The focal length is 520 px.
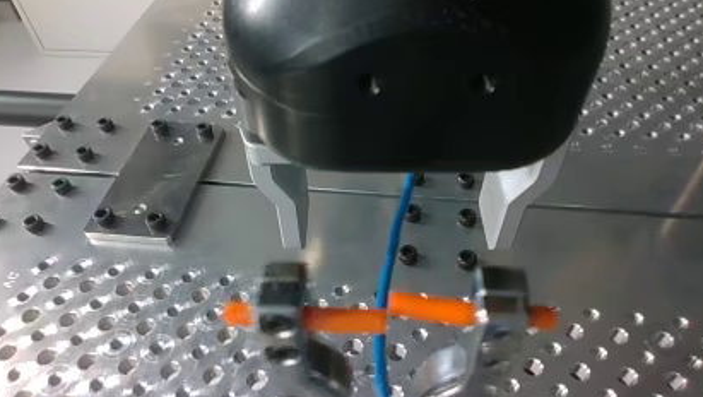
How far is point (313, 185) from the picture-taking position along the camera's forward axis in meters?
0.31

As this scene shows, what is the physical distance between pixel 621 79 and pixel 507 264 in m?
0.20

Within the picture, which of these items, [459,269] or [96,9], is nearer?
[459,269]

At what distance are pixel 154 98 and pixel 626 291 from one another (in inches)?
12.97

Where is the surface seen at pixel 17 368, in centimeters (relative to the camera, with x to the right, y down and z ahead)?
(-15.3, 7.8, 23.8)

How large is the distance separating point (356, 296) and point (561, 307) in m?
0.10

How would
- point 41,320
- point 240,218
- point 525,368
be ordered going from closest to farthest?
1. point 525,368
2. point 41,320
3. point 240,218

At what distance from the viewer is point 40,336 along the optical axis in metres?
0.25

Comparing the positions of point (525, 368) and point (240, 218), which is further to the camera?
point (240, 218)

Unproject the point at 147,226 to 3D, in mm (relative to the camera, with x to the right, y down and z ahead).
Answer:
(-112, 16, 288)

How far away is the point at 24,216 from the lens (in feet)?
1.00

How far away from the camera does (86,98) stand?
1.267ft

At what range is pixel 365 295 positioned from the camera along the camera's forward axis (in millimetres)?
257

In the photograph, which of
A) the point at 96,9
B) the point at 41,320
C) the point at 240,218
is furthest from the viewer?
the point at 96,9

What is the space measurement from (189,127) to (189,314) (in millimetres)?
144

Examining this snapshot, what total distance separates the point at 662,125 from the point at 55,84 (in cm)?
174.8

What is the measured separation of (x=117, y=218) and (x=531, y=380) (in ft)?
0.76

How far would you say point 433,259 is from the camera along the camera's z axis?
0.27 meters

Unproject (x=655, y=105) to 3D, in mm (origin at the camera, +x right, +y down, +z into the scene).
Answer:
(208, -64, 355)

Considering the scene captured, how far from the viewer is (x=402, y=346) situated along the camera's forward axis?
0.24 metres

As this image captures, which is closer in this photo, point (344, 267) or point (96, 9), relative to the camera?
point (344, 267)

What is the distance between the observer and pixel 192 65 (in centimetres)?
41.2

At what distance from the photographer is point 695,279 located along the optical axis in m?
0.26
